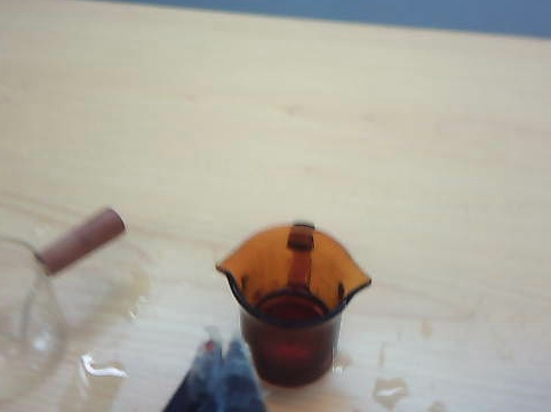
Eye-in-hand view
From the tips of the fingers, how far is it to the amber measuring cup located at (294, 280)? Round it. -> 19 cm.
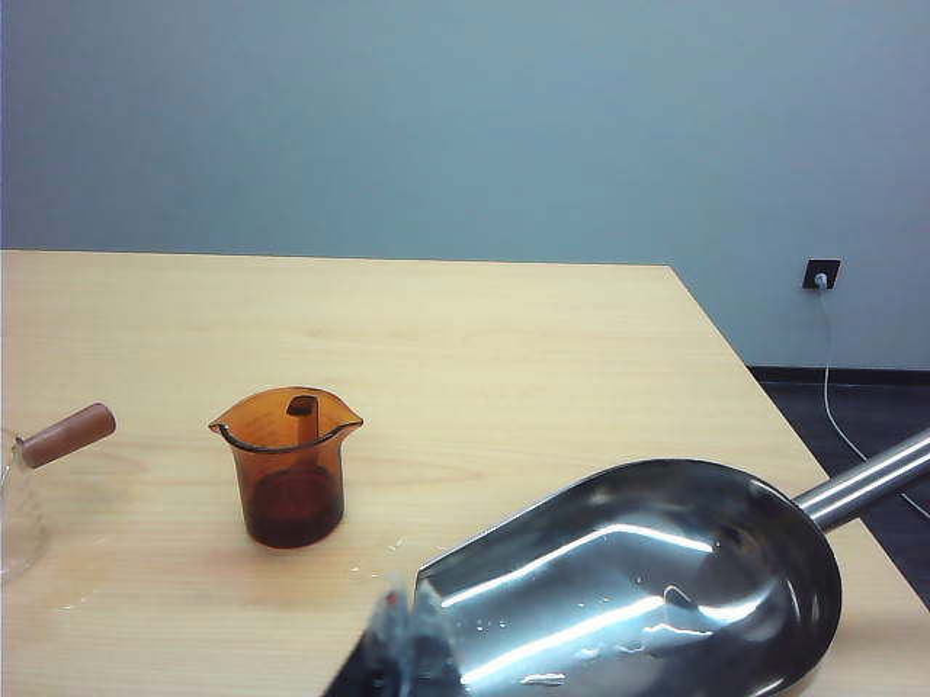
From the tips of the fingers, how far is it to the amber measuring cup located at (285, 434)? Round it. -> 27 cm.
